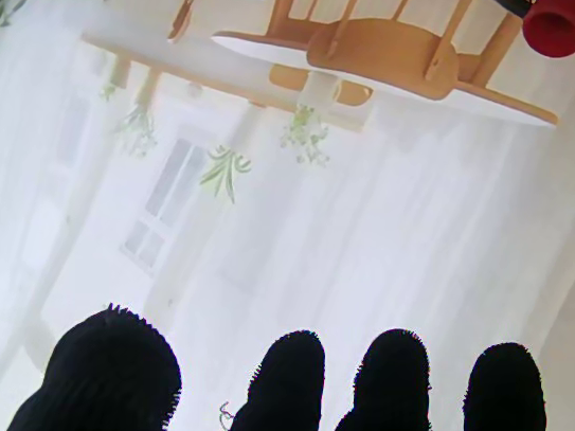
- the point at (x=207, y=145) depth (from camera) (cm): 67
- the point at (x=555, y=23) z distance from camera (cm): 13
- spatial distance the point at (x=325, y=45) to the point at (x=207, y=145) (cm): 18
